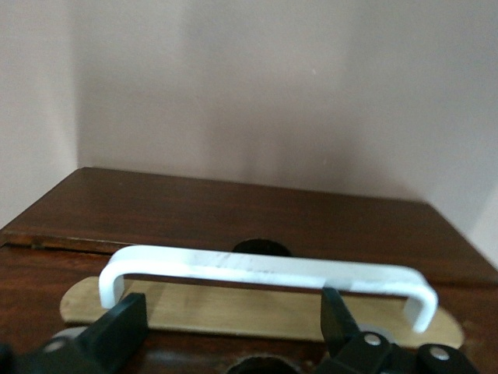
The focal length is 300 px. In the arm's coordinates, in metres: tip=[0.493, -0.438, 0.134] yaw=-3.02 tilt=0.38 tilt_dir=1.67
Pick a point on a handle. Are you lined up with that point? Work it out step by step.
Handle: pixel (272, 270)
Going straight down, the gripper lands at: (232, 304)
Gap right in the image ~ 0.021 m
Gap up in the image ~ 0.031 m
Image right, in the arm's axes = (cos(yaw), sin(yaw)) = (cos(-3.02), sin(-3.02)) = (-0.993, -0.121)
Image up, in the arm's axes = (-sin(yaw), cos(yaw)) = (0.121, -0.993)
Move = gap right * image right + gap up * image up = 0.021 * (-0.993, -0.121) + 0.031 * (0.121, -0.993) = (-0.017, -0.033) m
Goal = tip + move = (0.493, -0.438) + (-0.017, -0.033) = (0.476, -0.471) m
Distance to move = sqrt((-0.017)**2 + (-0.033)**2) = 0.037 m
Lined up (within 0.02 m)? 0.037 >= 0.02, so no
